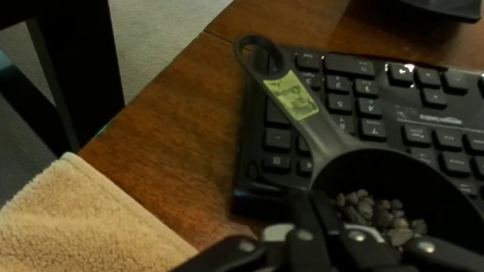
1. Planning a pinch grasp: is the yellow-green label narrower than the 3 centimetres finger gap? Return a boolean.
True
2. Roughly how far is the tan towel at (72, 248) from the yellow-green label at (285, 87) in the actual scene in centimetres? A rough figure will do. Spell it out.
Thirteen centimetres.
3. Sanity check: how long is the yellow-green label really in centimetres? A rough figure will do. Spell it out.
Two centimetres.
